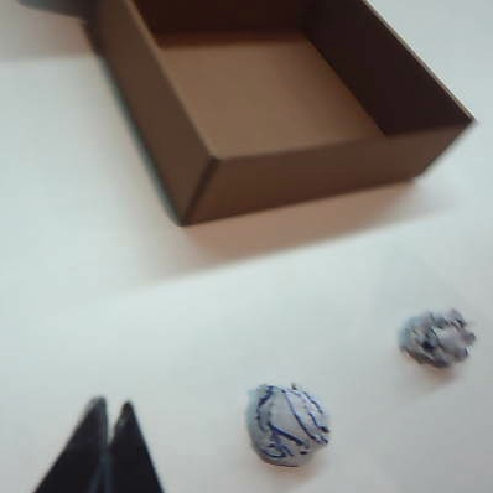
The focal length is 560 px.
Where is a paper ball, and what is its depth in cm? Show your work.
Pixel: (287, 419)
Edge pixels: (248, 425), (328, 425)
Size in the image = 328 − 248 = 80 px
True size ≈ 3.8 cm
Distance = focal length × true size / size in the image = 560 × 3.8 / 80 = 26.6 cm
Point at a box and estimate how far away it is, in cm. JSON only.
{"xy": [271, 91], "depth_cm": 44.9}
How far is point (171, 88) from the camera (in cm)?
32.5
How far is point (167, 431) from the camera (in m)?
0.26
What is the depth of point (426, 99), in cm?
40.9
